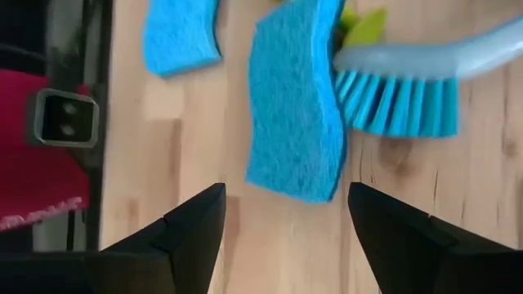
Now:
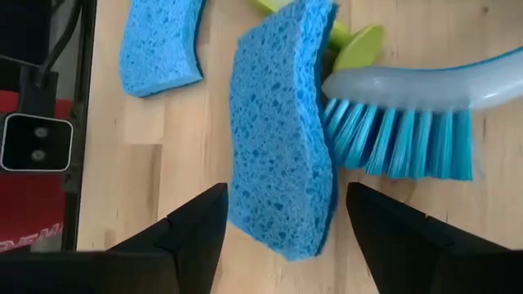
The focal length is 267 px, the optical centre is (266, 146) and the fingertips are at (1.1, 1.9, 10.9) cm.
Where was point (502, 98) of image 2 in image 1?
[484, 68]
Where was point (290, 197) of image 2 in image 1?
[307, 150]
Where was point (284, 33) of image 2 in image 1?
[302, 13]
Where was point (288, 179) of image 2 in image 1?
[306, 136]
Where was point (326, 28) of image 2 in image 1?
[338, 8]
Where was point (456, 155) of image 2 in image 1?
[445, 117]
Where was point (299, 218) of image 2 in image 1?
[316, 167]
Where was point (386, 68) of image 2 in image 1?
[390, 44]
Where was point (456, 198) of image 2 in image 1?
[445, 154]
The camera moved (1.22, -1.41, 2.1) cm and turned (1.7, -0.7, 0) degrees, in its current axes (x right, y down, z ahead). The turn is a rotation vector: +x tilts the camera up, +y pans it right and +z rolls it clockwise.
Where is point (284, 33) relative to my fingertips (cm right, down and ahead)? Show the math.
Match in image 1: (302, 13)
Lens distortion: small
With the camera's turn undone = (302, 13) rotated by (-1.7, 0.7, 0) degrees = (305, 23)
Disparity in x = 305 − 284 = 21 px
Pixels from centre = 305 − 266 = 39 px
Depth = (focal length × move right − pixels from centre × move ahead) / disparity = (267 × 1.22 − 39 × 2.1) / 21 = (325.74 − 81.9) / 21 = 243.84 / 21 = 11.6 cm
Right of the camera = (x − centre x) × depth / focal length = (284 − 266) × 11.6 / 267 = 0.8 cm
Down from the camera = (y − centre y) × depth / focal length = (33 − 146) × 11.6 / 267 = -4.9 cm
Offset = (right, down, depth) − fingertips = (0.8, -4.9, 11.6) − (1.1, 1.9, 10.9) = (-0.3, -6.8, 0.7) cm
If I closed now, would that point be between the fingertips? no
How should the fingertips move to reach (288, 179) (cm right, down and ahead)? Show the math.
Match in image 1: (306, 136)
Lens distortion: small
With the camera's turn undone = (306, 136) rotated by (-1.7, 0.7, 0) degrees = (309, 144)
Disparity in y = 144 − 179 = -35 px
Pixels from centre = 144 − 146 = -2 px
Depth = (focal length × move down − pixels from centre × move ahead) / disparity = (267 × (-1.41) − (-2) × 2.1) / (-35) = (-376.47 − (-4.2)) / (-35) = -372.27 / (-35) = 10.6 cm
Right of the camera = (x − centre x) × depth / focal length = (288 − 266) × 10.6 / 267 = 0.9 cm
Down from the camera = (y − centre y) × depth / focal length = (179 − 146) × 10.6 / 267 = 1.3 cm
Offset = (right, down, depth) − fingertips = (0.9, 1.3, 10.6) − (1.1, 1.9, 10.9) = (-0.2, -0.6, -0.3) cm
If I closed now, would that point be between the fingertips? yes
